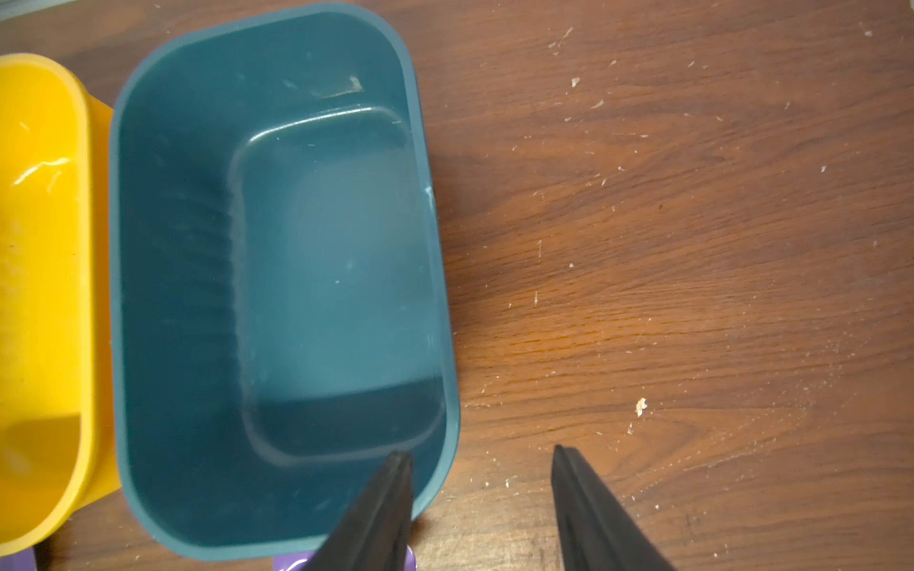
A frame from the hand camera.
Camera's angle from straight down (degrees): 9
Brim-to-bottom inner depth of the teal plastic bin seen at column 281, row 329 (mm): 66
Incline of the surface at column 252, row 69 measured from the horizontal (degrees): 79
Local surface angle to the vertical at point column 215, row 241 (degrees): 16
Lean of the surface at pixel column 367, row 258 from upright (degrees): 89
